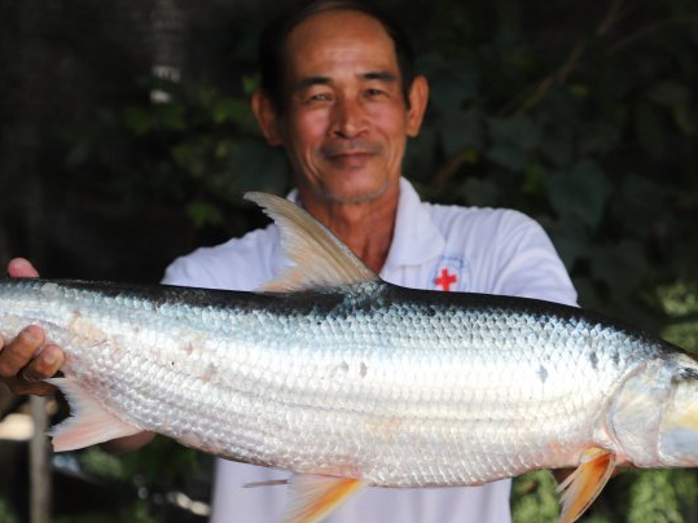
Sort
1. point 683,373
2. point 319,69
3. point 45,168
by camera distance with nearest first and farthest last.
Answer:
1. point 683,373
2. point 319,69
3. point 45,168

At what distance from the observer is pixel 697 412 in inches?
86.3

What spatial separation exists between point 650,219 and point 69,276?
195 cm

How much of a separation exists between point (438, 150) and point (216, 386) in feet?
7.27

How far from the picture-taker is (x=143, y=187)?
13.6 feet

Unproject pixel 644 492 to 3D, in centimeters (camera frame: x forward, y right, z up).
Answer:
(421, 98, -77)

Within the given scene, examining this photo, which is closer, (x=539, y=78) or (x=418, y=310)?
(x=418, y=310)

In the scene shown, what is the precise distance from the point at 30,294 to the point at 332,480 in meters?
0.63

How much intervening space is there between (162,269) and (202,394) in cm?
198

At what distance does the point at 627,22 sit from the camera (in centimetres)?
485

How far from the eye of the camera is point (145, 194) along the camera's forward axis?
415 centimetres

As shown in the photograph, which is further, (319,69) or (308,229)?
(319,69)

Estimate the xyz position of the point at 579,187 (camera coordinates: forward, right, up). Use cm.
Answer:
(416, 76, 24)

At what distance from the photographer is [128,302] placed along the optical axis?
227 cm

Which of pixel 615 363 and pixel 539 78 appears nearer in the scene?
pixel 615 363

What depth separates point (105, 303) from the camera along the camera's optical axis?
2.26 metres

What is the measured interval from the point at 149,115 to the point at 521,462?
2192mm

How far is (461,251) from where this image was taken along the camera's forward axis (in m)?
2.92

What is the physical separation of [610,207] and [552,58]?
1.93 ft

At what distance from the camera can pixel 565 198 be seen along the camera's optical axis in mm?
4128

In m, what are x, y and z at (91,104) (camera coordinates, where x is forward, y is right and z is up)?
(4.01, -0.82, 0.50)

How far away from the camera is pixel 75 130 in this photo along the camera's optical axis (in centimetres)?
393

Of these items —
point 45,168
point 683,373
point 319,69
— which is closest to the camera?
point 683,373
